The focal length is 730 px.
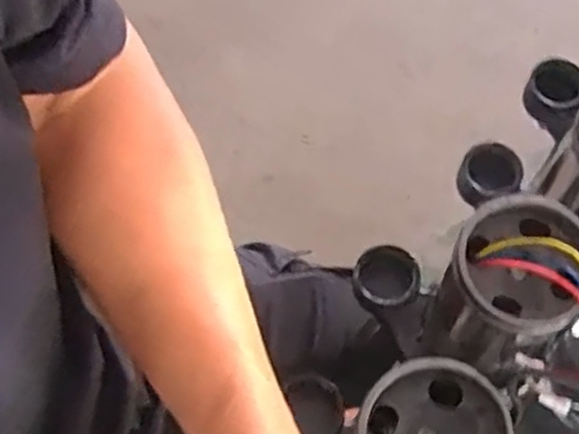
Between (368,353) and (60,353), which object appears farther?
(368,353)

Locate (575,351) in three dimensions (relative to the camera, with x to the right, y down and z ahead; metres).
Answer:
(0.209, 0.098, 0.511)

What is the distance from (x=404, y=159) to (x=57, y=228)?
190.5 cm

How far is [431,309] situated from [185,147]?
11.28 inches

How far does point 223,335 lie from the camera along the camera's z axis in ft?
1.221

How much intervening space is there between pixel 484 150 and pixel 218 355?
0.387 m

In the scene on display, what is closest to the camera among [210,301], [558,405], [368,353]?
[210,301]

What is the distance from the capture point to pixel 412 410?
0.436 m

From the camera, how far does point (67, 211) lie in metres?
0.391

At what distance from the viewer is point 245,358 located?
0.374m

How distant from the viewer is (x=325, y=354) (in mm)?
632

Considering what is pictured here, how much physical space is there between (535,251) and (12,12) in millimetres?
323

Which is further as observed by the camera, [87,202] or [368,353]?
[368,353]

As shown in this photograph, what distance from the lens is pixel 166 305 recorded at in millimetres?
384

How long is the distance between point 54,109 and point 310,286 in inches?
12.52

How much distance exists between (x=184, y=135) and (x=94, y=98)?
47 millimetres

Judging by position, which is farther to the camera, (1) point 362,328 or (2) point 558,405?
(1) point 362,328

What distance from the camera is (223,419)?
1.198 ft

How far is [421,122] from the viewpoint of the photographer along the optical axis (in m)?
2.230

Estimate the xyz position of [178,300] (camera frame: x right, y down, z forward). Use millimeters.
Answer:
(-57, 43, 381)

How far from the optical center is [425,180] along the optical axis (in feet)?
7.039

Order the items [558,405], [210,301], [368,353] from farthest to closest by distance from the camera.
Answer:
1. [368,353]
2. [558,405]
3. [210,301]

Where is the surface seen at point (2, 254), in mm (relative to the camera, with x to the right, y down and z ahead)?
(-125, 17, 335)
